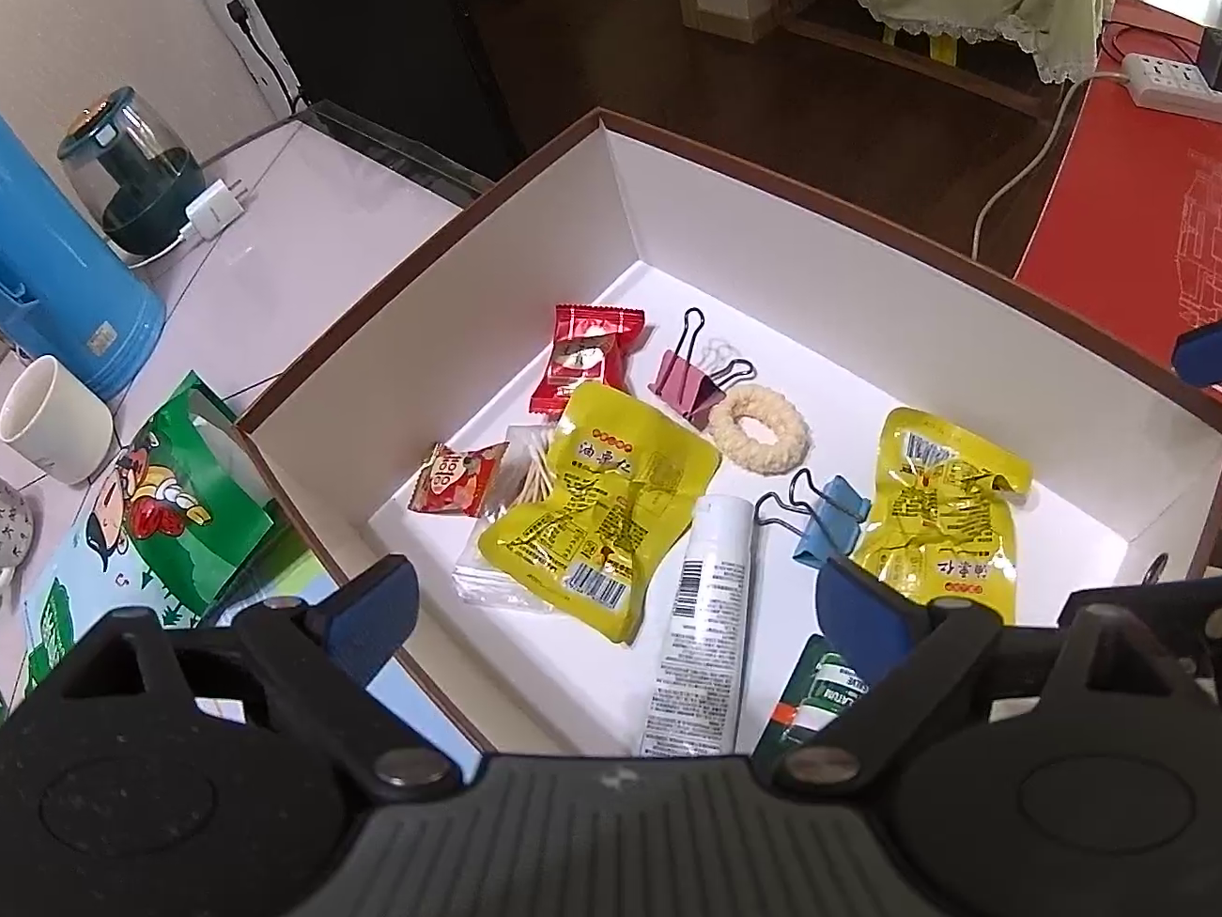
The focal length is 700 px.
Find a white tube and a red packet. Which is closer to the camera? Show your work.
White tube: pixel (695, 698), depth ≈ 27.6 cm
Red packet: pixel (591, 337), depth ≈ 38.3 cm
Compare the depths: 27.6 < 38.3
Answer: white tube
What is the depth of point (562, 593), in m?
0.305
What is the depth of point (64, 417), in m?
0.417
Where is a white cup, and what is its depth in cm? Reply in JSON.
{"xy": [54, 418], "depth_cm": 40.8}
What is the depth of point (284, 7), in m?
0.729
